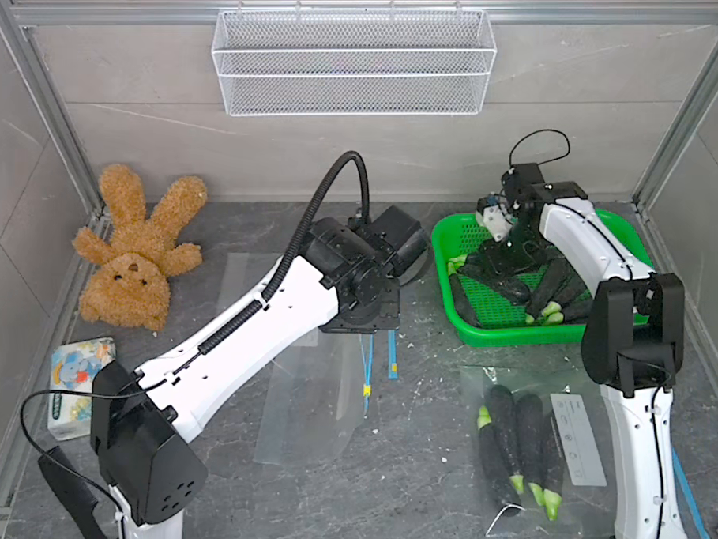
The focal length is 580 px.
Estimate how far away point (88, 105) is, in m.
1.090
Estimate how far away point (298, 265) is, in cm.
53.0
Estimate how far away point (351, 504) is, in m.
0.843
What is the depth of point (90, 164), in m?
1.177
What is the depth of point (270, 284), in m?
0.519
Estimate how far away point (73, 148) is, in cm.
113.0
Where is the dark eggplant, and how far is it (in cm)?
(551, 468), 84.7 cm
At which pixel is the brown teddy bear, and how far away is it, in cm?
(134, 263), 99.1 cm
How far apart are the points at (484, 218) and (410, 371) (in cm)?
29.7
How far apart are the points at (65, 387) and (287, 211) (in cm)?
54.0
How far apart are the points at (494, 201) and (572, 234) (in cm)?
27.7
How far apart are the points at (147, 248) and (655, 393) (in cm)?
82.6
